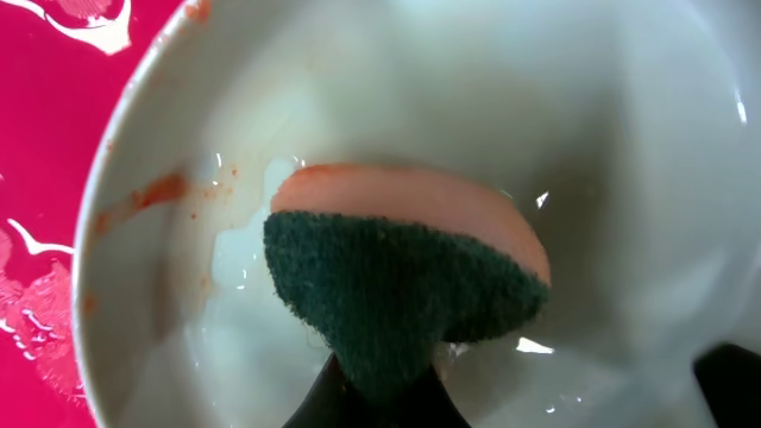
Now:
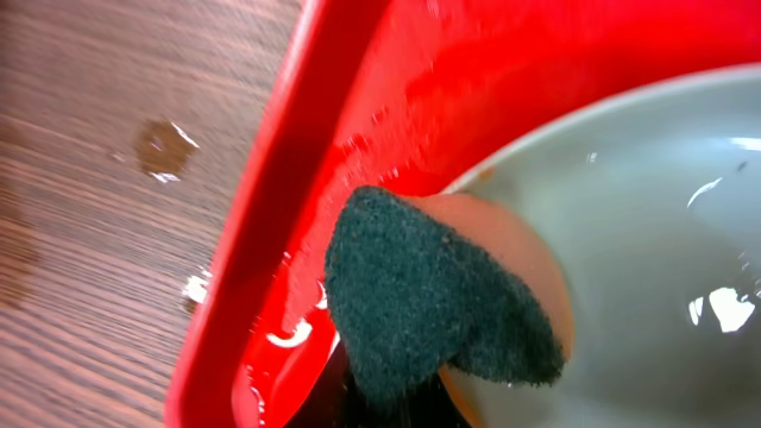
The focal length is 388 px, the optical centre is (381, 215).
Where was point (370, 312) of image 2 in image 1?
moved
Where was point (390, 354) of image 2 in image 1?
moved
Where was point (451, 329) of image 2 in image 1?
moved
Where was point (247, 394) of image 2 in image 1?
out of view
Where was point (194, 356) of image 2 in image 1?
out of view
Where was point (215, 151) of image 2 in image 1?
out of view
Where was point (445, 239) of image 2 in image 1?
moved
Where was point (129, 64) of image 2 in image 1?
out of view
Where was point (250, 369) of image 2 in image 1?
out of view
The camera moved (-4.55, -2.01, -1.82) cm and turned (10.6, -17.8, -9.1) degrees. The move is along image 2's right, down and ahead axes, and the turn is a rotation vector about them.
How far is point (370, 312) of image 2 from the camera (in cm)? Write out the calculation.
Same point in image 1: it moved, so can't triangulate
Estimated depth ~ 6.5 cm
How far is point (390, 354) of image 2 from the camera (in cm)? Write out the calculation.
Same point in image 1: it moved, so can't triangulate
Estimated depth ~ 6.6 cm
